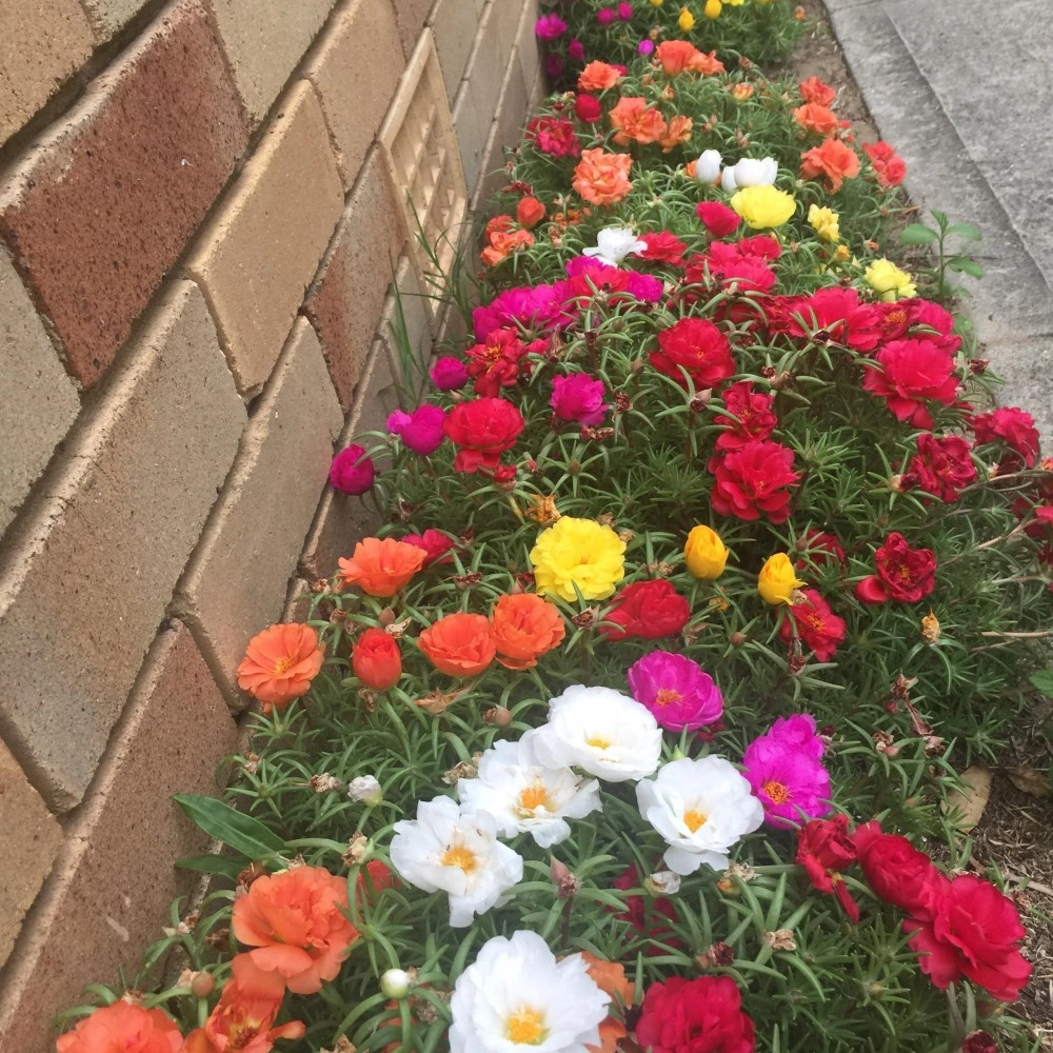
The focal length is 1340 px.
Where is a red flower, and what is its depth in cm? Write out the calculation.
Position in the image: (972, 938)
Endpoints: (936, 898), (1020, 990)
Span in pixels = sqrt((1020 - 936)**2 + (990 - 898)**2) = 125 px
Real span ~ 4.6 cm
Depth = focal length * real span / span in pixels = 1340 * 4.6 / 125 = 49.3 cm
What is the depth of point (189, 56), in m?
0.563
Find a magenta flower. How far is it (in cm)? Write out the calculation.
Position in the image: (675, 691)
Endpoints: (633, 664), (719, 718)
Span in pixels = sqrt((719 - 633)**2 + (718 - 664)**2) = 102 px
Real span ~ 4.3 cm
Depth = focal length * real span / span in pixels = 1340 * 4.3 / 102 = 56.5 cm
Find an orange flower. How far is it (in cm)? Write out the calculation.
Position in the image: (296, 926)
Endpoints: (277, 874), (318, 990)
Span in pixels = sqrt((318 - 277)**2 + (990 - 874)**2) = 123 px
Real span ~ 4.4 cm
Depth = focal length * real span / span in pixels = 1340 * 4.4 / 123 = 47.9 cm
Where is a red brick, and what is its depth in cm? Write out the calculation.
Position in the image: (356, 276)
Endpoints: (341, 404), (377, 150)
Span in pixels = sqrt((377 - 341)**2 + (404 - 150)**2) = 257 px
Real span ~ 14.2 cm
Depth = focal length * real span / span in pixels = 1340 * 14.2 / 257 = 74.0 cm
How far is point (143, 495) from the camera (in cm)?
52.9
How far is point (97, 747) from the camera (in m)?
0.497
